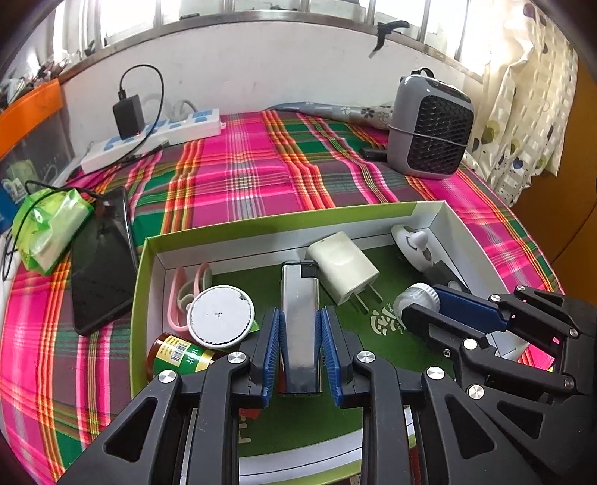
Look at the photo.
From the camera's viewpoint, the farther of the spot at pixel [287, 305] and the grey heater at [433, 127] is the grey heater at [433, 127].
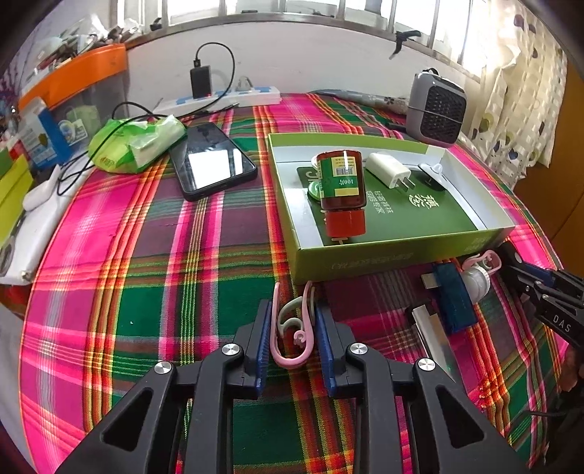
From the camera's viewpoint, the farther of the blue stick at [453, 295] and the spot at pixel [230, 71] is the spot at pixel [230, 71].
